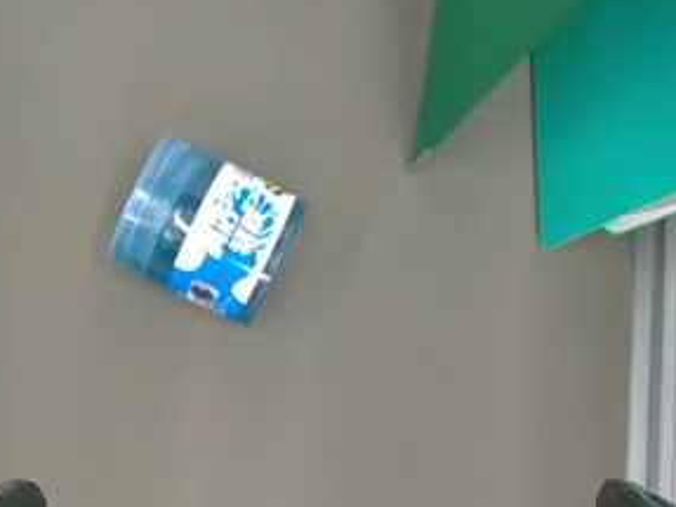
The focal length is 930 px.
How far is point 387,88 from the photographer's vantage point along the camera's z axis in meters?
0.519

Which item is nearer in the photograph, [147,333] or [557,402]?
[147,333]

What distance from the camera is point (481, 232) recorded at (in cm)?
50.5

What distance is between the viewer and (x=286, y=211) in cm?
41.5

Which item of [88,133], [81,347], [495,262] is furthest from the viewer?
[495,262]

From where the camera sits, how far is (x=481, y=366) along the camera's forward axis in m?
0.480

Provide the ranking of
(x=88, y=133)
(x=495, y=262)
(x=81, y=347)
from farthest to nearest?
(x=495, y=262)
(x=88, y=133)
(x=81, y=347)

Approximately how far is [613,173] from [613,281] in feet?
0.257

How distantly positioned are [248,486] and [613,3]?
12.07 inches

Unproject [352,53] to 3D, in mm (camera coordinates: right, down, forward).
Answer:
(8, -107, 520)

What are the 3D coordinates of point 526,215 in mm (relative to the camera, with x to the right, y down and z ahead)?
(104, -20, 515)

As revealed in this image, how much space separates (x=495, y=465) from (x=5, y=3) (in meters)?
0.339

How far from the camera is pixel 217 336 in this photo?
1.478 ft

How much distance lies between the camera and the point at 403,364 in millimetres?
470

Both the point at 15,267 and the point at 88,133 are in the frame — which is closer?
the point at 15,267

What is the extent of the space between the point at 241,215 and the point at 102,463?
0.131 metres

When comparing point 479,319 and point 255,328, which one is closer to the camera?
point 255,328

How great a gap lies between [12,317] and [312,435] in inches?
5.97

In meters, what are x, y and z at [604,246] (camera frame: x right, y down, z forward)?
(0.149, -0.003, 0.522)

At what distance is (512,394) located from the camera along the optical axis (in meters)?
0.480

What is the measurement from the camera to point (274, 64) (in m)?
0.506

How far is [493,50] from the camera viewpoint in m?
0.422

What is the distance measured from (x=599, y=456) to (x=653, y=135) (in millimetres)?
167
